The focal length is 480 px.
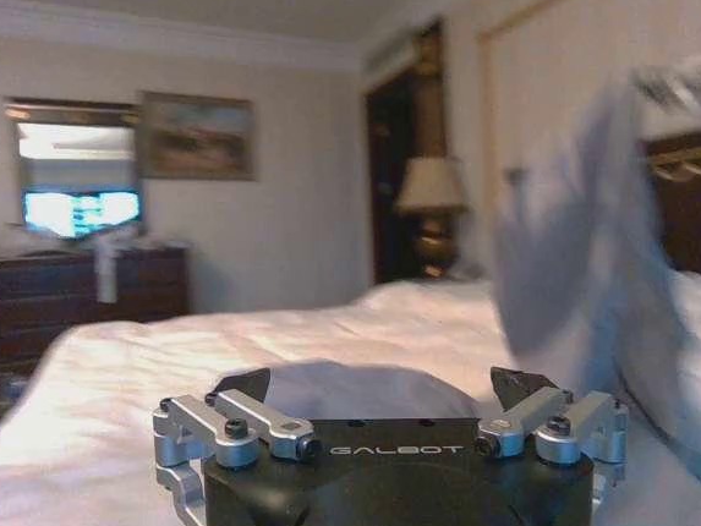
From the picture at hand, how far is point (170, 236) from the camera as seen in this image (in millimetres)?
3132

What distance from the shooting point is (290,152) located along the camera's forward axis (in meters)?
3.917

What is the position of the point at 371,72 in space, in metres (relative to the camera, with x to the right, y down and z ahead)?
(0.172, -1.565, 3.967)

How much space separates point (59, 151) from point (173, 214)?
816 mm

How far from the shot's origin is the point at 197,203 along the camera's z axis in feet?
11.857

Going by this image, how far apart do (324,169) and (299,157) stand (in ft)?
0.796

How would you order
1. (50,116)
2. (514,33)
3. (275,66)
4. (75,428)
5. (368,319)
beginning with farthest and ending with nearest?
(275,66) > (50,116) > (514,33) > (368,319) > (75,428)

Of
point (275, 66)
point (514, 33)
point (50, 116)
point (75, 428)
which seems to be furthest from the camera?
point (275, 66)

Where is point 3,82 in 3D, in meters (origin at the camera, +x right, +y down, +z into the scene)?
(-2.220, -1.154, 3.089)

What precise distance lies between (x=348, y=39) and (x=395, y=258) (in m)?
1.848

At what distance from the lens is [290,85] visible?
153.77 inches

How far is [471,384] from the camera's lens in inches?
32.40

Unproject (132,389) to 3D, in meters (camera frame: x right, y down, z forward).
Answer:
(-0.389, 0.226, 0.860)

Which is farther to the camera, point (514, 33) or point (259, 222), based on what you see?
point (259, 222)

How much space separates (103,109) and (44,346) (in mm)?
1617

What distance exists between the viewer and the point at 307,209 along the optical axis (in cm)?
399.2

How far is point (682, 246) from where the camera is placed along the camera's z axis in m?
1.815

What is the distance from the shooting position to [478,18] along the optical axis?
2.783m

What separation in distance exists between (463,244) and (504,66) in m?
1.054

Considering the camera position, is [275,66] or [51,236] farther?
[275,66]

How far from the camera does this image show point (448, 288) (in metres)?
1.859

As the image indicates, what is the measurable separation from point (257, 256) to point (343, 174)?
1.019 m

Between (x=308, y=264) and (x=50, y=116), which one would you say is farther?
(x=308, y=264)
